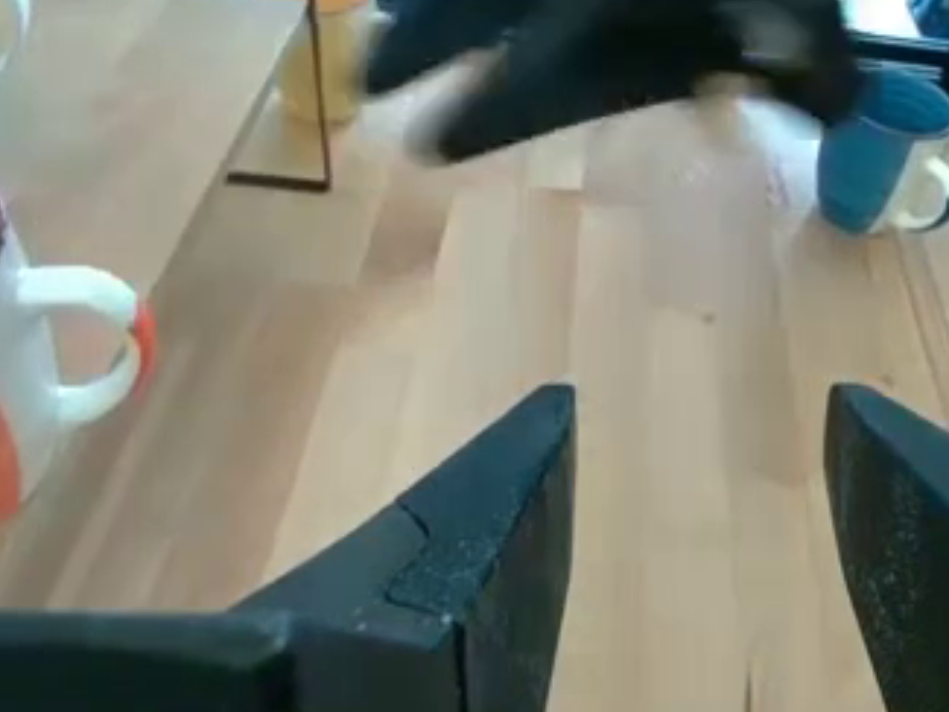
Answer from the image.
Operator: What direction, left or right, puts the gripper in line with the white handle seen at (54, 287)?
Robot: left
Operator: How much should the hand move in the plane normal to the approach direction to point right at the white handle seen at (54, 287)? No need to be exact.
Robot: 18 cm to the left, 5 cm down
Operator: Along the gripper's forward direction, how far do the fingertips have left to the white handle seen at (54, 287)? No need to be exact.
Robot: 16 cm
